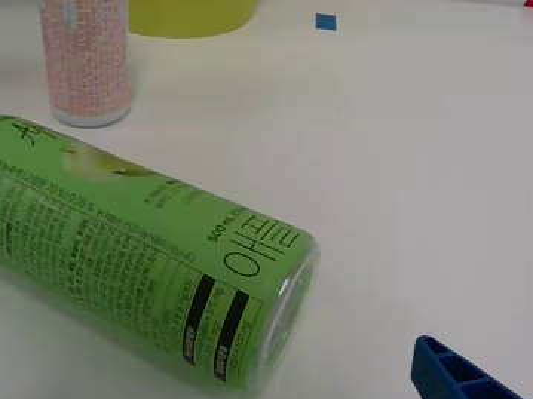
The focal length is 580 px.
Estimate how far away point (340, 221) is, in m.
0.32
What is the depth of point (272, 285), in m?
0.19
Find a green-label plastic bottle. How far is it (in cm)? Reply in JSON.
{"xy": [224, 289], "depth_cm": 19.7}
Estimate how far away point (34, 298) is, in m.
0.26
